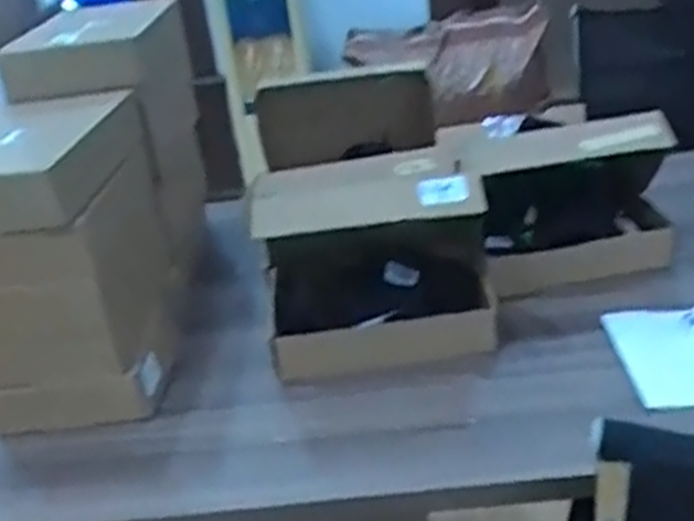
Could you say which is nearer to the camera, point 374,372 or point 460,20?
point 374,372

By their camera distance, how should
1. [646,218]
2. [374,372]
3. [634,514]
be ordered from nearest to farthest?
1. [634,514]
2. [374,372]
3. [646,218]

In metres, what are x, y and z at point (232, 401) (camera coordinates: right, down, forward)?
(-0.153, 0.188, 1.131)

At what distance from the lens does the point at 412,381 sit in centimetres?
106.2

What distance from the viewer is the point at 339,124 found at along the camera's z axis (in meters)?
1.449

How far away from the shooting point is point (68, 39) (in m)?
1.181

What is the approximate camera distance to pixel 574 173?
4.064 feet

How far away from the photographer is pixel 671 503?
29.59 inches

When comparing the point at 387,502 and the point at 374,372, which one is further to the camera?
the point at 374,372

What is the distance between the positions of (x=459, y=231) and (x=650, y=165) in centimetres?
35.6

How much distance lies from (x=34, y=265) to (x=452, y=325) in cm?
52.6

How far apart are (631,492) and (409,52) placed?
2.180m

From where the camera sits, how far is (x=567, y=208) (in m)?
1.268

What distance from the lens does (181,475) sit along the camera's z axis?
986 millimetres

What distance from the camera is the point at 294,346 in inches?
42.78

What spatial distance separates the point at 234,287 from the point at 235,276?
0.024 meters

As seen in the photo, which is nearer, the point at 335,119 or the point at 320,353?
the point at 320,353

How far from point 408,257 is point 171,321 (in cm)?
44.7

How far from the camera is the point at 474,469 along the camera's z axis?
3.157ft

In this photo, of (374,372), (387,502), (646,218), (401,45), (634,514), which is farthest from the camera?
(401,45)

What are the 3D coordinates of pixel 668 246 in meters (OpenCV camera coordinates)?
(0.482, -0.021, 1.252)

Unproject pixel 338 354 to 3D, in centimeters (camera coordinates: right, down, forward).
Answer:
(-1.1, 12.3, 109.7)

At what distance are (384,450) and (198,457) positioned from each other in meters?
0.222
